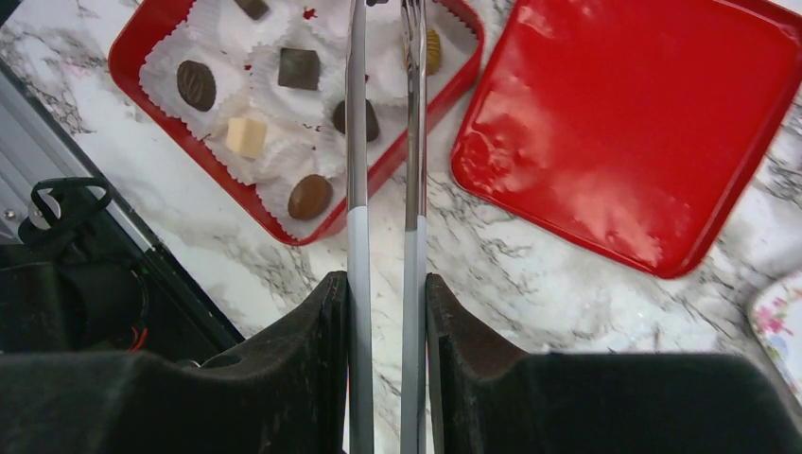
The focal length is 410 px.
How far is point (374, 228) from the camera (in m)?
0.309
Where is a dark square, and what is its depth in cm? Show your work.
Pixel: (299, 61)
Edge pixels: (280, 67), (319, 71)
Apparent size = sqrt((319 - 280)^2 + (71 - 67)^2) = 39 px
Physical size: about 2.8 cm
Distance from the camera = focal length * physical size / apparent size = 410 * 2.8 / 39 = 29.4 cm
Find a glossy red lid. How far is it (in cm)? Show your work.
Pixel: (633, 98)
Edge pixels: (498, 43), (759, 162)
Apparent size = sqrt((759 - 498)^2 + (162 - 43)^2) = 287 px
Physical size: about 18.9 cm
Distance from the camera = focal length * physical size / apparent size = 410 * 18.9 / 287 = 27.0 cm
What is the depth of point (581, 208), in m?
0.286
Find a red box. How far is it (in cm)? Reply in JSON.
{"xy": [151, 19], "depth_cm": 27.0}
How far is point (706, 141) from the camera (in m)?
0.272
